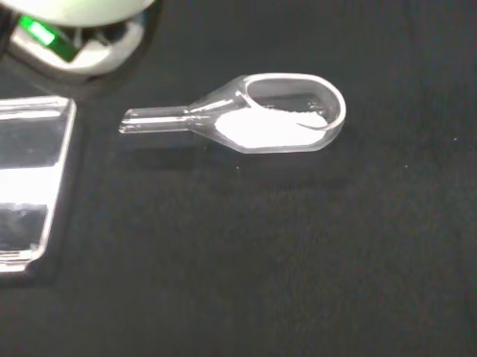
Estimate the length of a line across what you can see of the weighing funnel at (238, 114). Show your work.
True size ~ 11.1 cm
Endpoints: (121, 118), (346, 111)
Apparent size = sqrt((346 - 121)**2 + (118 - 111)**2) = 225 px
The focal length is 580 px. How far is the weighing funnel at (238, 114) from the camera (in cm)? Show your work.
Depth = focal length * true size / apparent size = 580 * 11.1 / 225 = 28.6 cm
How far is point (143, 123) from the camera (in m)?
0.30
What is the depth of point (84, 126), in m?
0.30
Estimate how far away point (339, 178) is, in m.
0.26
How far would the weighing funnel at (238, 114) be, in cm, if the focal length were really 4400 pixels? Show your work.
Depth = focal length * true size / apparent size = 4400 * 11.1 / 225 = 217.1 cm
